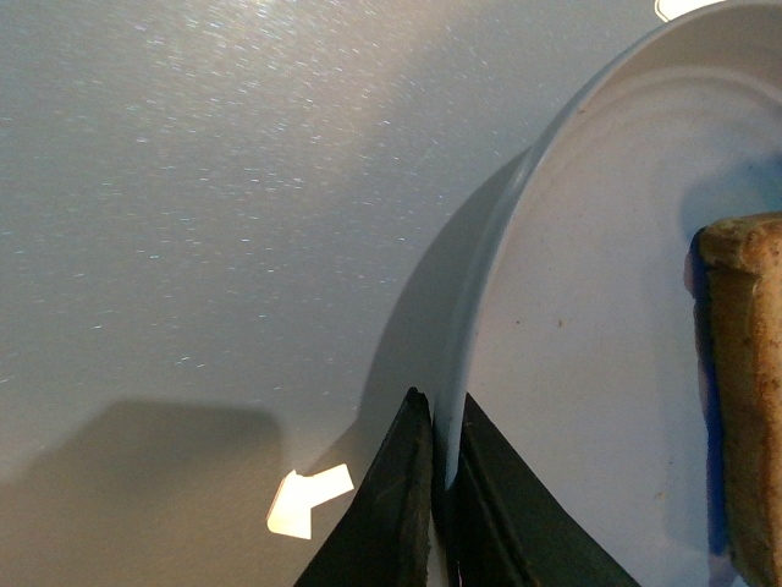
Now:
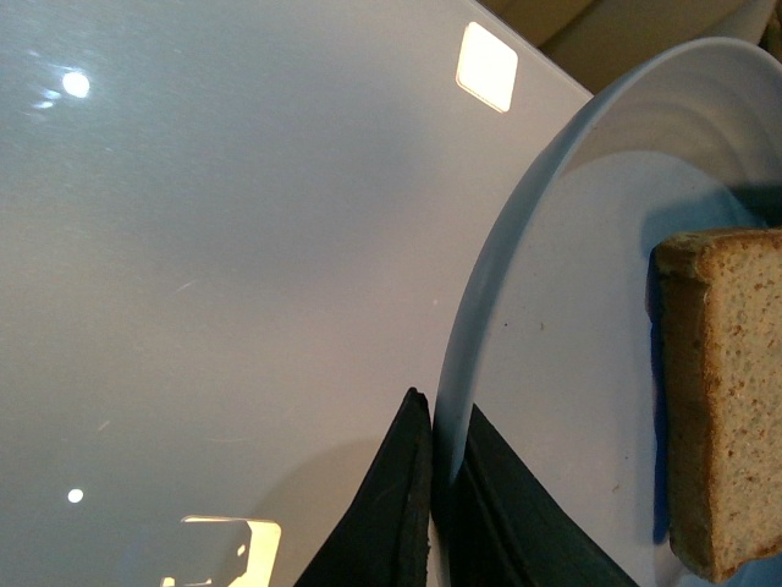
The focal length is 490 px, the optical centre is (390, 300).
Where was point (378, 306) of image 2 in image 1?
out of view
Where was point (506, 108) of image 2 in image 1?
out of view
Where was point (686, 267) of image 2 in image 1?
moved
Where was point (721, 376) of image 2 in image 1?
moved
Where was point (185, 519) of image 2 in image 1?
out of view
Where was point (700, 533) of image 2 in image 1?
moved
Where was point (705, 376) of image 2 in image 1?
moved
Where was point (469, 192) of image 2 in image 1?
out of view
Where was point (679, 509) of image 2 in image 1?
moved
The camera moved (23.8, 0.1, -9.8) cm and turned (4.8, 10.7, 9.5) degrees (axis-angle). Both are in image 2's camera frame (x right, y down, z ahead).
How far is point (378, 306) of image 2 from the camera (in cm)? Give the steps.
Same point in image 1: out of view, so can't triangulate
Depth: about 39.3 cm
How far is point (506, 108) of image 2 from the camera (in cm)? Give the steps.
Same point in image 1: out of view, so can't triangulate
Depth: about 50.1 cm
